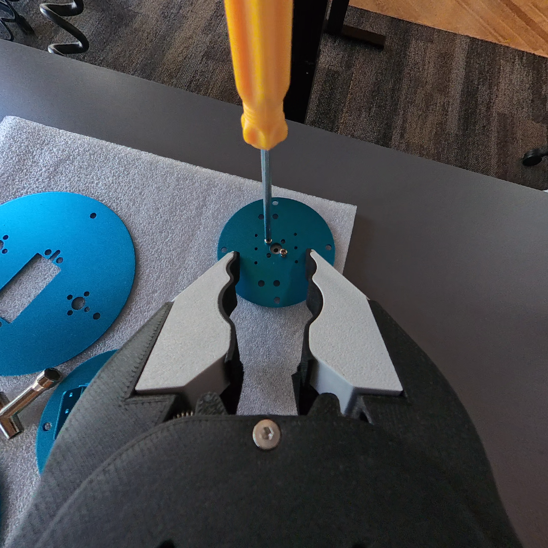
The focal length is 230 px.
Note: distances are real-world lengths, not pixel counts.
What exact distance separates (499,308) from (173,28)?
5.874ft

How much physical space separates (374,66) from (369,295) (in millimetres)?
1595

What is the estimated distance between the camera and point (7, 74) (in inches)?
7.59

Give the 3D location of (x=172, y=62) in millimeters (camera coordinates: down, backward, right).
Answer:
(-1041, -1131, -499)

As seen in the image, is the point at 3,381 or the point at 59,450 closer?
the point at 59,450

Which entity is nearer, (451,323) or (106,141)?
(451,323)

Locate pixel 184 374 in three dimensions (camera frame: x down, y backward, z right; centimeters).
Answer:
(2.9, -6.7, -2.6)

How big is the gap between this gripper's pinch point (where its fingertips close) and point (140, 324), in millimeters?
96

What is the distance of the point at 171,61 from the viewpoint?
3.709 feet

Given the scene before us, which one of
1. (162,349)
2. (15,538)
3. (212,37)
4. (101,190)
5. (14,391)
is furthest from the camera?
(212,37)

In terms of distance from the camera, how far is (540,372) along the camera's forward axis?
0.152 metres

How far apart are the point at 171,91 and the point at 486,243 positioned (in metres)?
0.283

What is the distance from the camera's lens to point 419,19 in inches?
51.87

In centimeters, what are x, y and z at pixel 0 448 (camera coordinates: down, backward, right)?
(9.4, -12.4, -14.7)

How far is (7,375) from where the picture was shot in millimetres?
131

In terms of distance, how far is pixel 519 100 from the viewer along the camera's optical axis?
1204 millimetres

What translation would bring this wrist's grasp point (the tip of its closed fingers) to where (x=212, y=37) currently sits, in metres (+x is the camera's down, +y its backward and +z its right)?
(-1.206, -1.035, -0.316)

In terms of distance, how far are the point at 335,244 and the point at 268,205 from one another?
65 mm

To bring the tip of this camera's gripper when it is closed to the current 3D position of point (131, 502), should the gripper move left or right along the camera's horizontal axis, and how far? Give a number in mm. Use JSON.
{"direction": "left", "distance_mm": 25}

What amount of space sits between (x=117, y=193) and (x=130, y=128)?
0.198 ft

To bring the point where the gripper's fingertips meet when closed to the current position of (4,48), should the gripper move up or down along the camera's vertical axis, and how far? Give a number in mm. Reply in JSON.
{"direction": "up", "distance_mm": 182}

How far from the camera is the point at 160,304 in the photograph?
148mm

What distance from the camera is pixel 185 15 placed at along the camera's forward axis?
1.220 meters

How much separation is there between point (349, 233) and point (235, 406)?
135mm

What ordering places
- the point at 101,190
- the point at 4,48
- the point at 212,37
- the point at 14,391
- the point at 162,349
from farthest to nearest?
1. the point at 212,37
2. the point at 4,48
3. the point at 101,190
4. the point at 14,391
5. the point at 162,349

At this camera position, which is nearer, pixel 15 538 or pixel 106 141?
pixel 15 538

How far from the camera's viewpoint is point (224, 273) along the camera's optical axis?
0.111 meters
